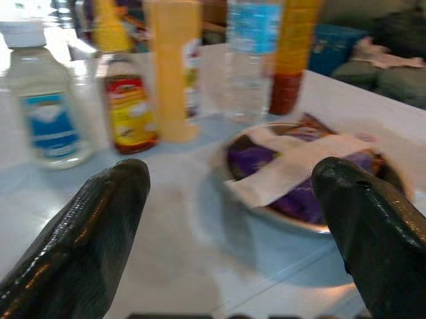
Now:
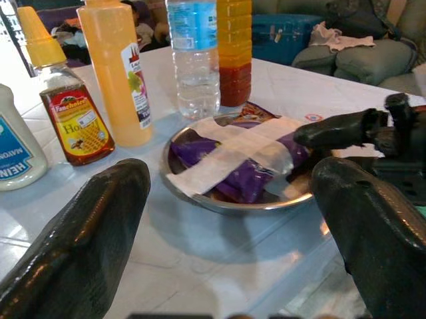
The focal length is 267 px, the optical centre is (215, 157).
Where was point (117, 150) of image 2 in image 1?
[162, 144]
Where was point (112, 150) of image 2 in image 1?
[158, 143]
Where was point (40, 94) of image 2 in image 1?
[97, 78]
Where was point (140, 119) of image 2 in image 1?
[187, 116]
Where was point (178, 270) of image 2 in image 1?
[224, 281]
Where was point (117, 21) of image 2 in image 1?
[184, 15]
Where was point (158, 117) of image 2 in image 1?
[202, 115]
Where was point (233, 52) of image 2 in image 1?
[289, 59]
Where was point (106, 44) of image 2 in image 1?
[170, 37]
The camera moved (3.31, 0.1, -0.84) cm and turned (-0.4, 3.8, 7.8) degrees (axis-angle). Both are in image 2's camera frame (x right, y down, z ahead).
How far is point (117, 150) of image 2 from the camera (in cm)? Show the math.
In image 1: (162, 144)
Lens distortion: small
With the camera's turn undone = (162, 144) rotated by (0.4, -3.8, -7.8) degrees = (142, 151)
Parallax in x = 142 - 117 = 25 px
Pixels from centre = 142 - 215 = -73 px
Depth = (focal length · move right - pixels from centre · move ahead) / parallax = (267 · 3.31 - (-73) · (-0.84)) / 25 = (883.77 - 61.32) / 25 = 822.45 / 25 = 32.9 cm
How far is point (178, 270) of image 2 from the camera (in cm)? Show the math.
In image 1: (224, 281)
Lens distortion: small
With the camera's turn undone = (224, 281) rotated by (0.4, -3.8, -7.8) degrees = (223, 277)
Parallax in x = 223 - 178 = 45 px
Pixels from centre = 223 - 215 = 8 px
Depth = (focal length · move right - pixels from centre · move ahead) / parallax = (267 · 3.31 - 8 · (-0.84)) / 45 = (883.77 - (-6.72)) / 45 = 890.49 / 45 = 19.8 cm
